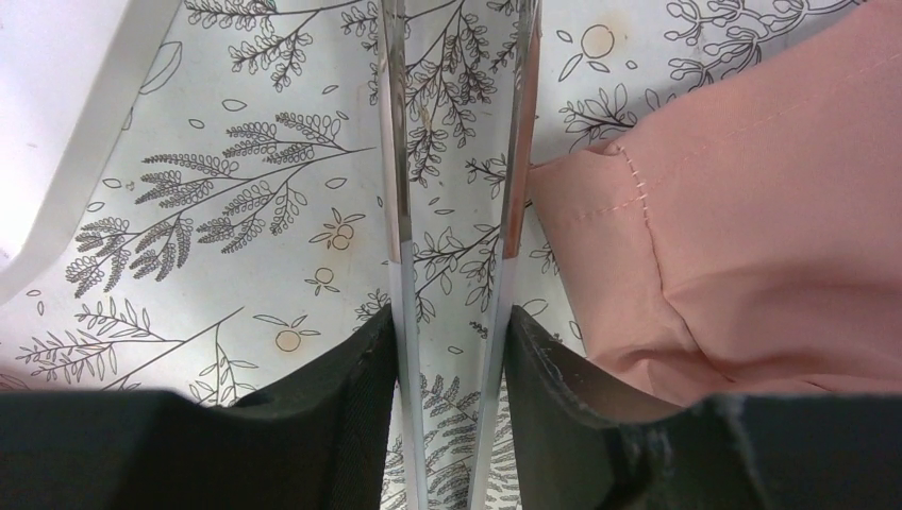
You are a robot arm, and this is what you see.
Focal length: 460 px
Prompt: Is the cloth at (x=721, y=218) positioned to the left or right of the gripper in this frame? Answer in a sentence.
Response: For the cloth at (x=721, y=218), it's right.

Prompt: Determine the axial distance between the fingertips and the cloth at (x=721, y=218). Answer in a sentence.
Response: It's 1.2 cm.

